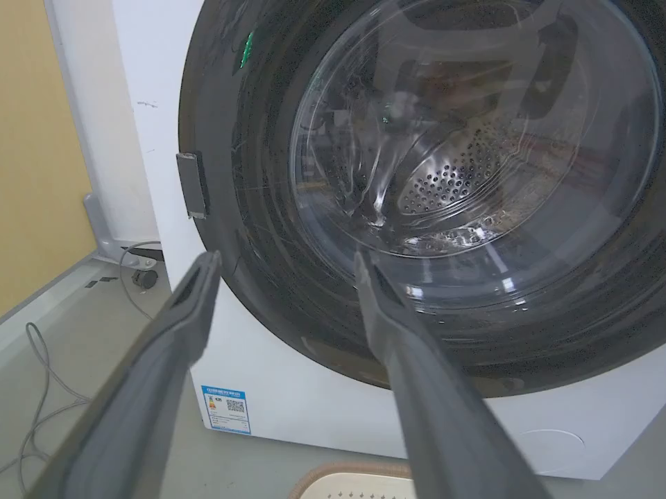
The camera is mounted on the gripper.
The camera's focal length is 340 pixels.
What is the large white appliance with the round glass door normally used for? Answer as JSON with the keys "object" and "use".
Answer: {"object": "washing machine", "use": "washing clothes"}
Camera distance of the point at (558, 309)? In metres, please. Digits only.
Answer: 0.358
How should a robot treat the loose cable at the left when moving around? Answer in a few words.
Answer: Avoid snagging or pulling it
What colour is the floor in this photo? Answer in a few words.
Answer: Plain grey
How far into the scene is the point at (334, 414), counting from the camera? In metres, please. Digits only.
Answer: 0.493
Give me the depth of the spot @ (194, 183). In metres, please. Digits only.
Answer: 0.287
